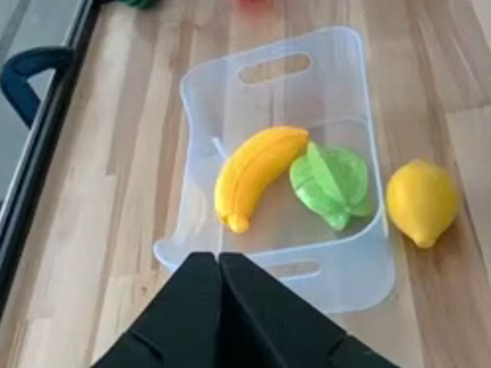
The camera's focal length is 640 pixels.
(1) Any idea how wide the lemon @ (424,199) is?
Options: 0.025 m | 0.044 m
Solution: 0.044 m
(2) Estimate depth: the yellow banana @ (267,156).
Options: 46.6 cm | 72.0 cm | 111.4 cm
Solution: 46.6 cm
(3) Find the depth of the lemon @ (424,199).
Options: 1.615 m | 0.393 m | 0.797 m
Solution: 0.393 m
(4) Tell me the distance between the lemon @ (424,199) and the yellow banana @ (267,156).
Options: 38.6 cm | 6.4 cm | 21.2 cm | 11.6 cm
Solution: 11.6 cm
